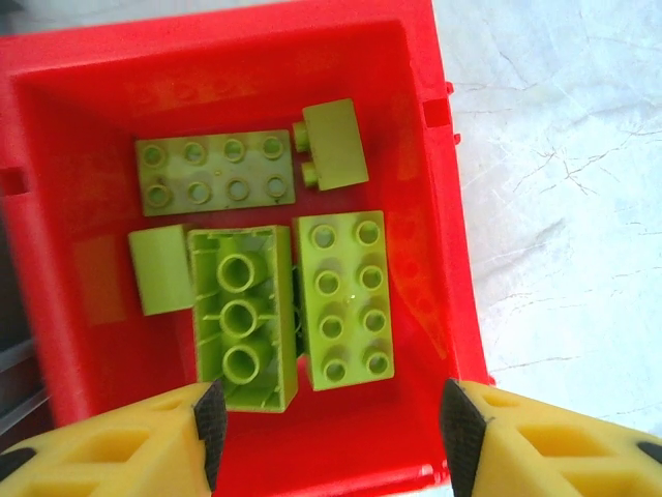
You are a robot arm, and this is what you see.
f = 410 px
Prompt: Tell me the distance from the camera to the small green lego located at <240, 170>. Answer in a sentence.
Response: It's about 171 mm away.

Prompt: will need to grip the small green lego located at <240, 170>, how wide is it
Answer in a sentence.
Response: It measures about 31 mm.

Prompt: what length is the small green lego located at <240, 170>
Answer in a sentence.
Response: It's about 63 mm long.

